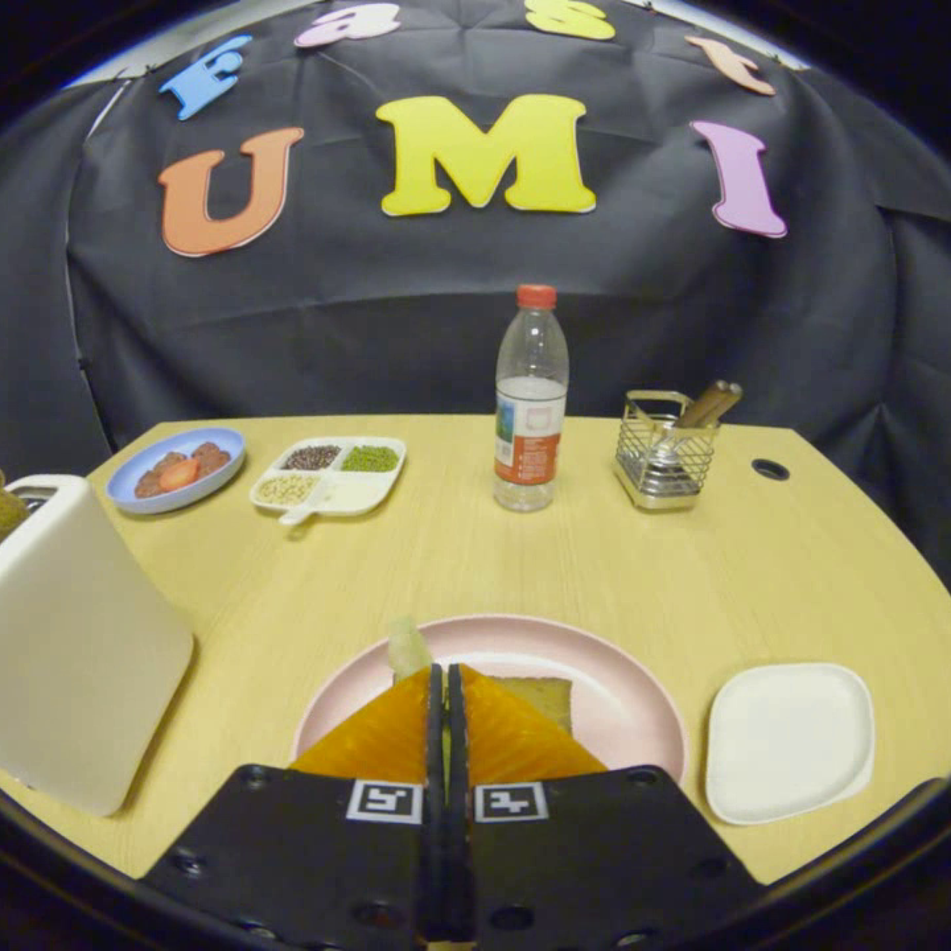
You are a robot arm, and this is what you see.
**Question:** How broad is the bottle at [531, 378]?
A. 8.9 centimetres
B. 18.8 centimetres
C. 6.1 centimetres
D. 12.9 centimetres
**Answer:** C. 6.1 centimetres

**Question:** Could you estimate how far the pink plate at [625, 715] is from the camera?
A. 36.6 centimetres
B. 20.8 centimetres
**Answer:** B. 20.8 centimetres

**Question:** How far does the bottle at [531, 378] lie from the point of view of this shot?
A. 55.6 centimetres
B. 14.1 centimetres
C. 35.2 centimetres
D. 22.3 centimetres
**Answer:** C. 35.2 centimetres

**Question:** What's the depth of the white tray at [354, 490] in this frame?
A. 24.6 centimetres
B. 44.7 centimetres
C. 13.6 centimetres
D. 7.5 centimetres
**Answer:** B. 44.7 centimetres

